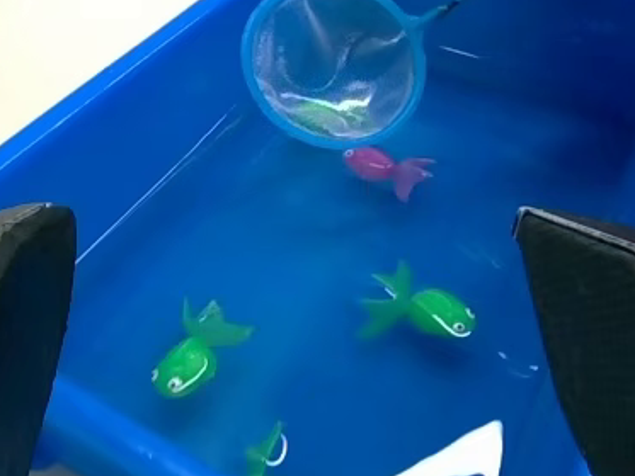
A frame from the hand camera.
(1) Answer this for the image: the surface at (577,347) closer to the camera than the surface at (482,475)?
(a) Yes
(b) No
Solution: a
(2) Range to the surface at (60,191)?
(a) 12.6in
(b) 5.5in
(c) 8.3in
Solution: c
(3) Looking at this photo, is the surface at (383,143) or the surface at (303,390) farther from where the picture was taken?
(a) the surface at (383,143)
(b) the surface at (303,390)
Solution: a
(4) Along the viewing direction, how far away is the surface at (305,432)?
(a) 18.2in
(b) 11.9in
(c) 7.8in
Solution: c
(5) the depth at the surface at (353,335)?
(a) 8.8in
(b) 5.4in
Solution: a
